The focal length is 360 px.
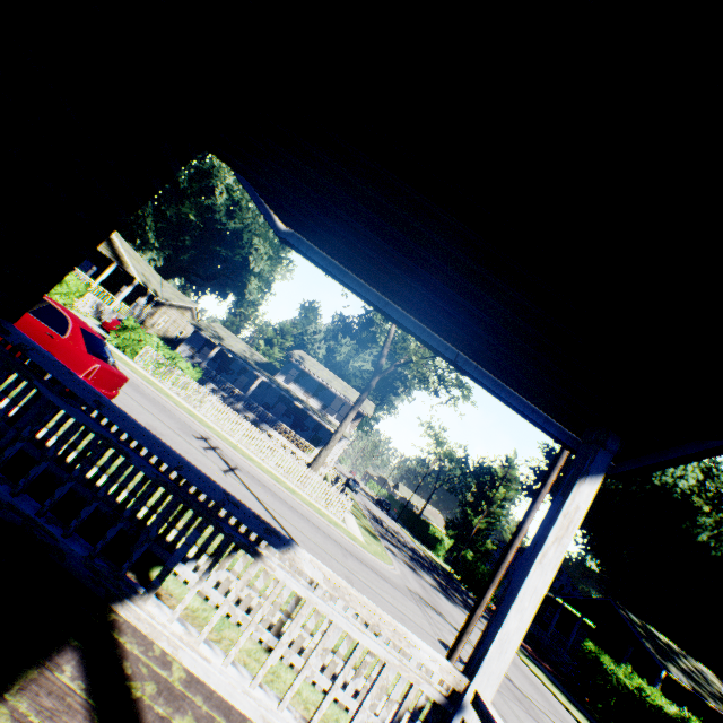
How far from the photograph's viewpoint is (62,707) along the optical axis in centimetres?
188

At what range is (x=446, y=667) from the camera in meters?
2.83

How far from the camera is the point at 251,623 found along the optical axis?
2779mm

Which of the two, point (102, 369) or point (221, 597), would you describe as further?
point (102, 369)

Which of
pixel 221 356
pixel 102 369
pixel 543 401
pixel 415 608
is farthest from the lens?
pixel 221 356

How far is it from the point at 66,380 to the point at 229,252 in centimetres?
6962

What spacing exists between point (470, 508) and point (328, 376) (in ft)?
93.3

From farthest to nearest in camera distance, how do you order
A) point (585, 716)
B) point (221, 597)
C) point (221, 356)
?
1. point (221, 356)
2. point (585, 716)
3. point (221, 597)

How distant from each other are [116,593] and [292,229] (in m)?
3.63

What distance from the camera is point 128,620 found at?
2662 mm

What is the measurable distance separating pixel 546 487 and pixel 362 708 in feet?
25.0

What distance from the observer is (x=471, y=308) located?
10.2 ft

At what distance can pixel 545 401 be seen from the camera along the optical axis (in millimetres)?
3660

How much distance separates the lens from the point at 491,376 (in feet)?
12.8

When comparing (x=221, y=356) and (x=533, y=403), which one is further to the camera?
(x=221, y=356)

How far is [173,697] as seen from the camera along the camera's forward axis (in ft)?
7.72

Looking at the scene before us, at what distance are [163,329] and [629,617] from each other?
4990 centimetres

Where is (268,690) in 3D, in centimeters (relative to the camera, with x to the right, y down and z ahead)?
(-74, 260, 286)

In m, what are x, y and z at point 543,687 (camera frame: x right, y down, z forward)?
(8.69, 15.52, 17.22)

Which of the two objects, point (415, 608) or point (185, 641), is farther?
point (415, 608)

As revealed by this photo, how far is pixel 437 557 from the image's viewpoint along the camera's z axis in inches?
1799

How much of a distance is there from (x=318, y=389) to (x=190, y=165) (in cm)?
5228

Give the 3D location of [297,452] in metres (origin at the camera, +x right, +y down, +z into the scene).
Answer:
(-5.81, 8.28, 32.91)
